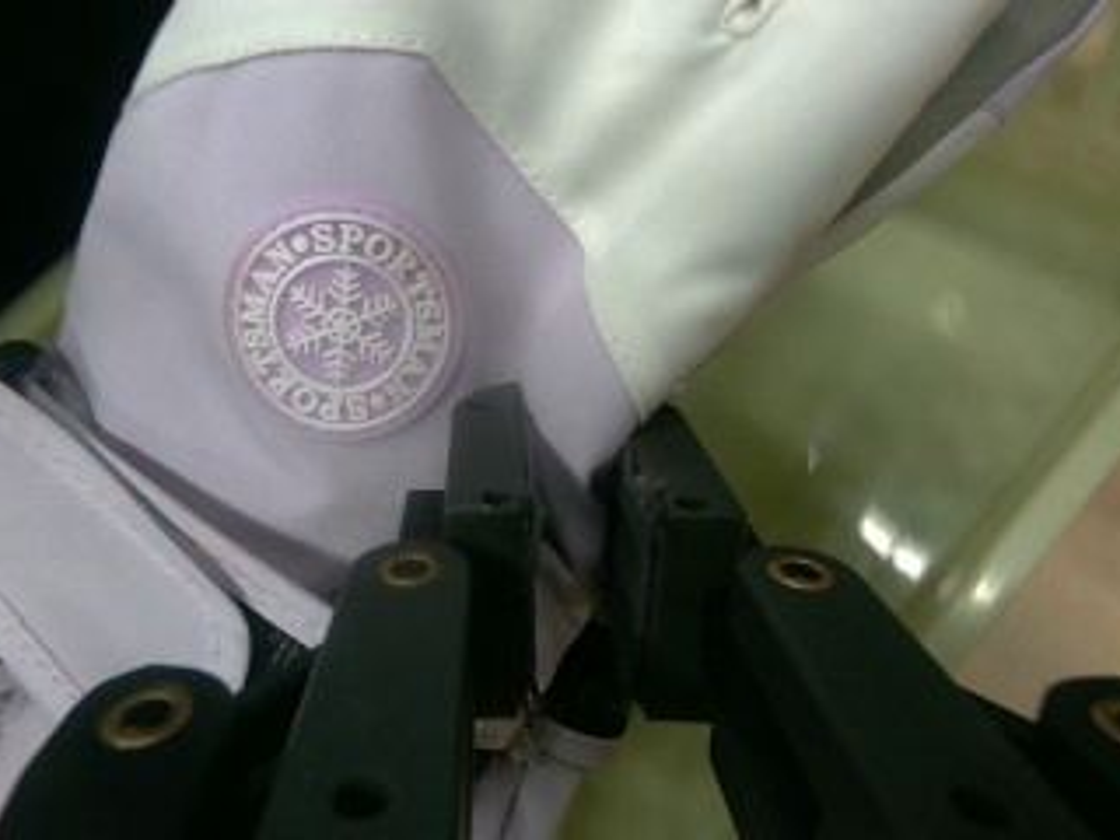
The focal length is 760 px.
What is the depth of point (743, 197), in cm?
8.6
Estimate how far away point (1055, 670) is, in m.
0.171
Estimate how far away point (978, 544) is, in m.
0.190
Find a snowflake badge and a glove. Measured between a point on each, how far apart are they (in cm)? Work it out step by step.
Snowflake badge: pixel (344, 327), depth ≈ 9.7 cm
Glove: pixel (442, 201), depth ≈ 9.4 cm
Gap across the image ≈ 2.0 cm
Depth gap = 9.7 - 9.4 = 0.3 cm
Distance = √(gap across the image² + depth gap²) = √(2.0² + 0.3²) = 2.0 cm
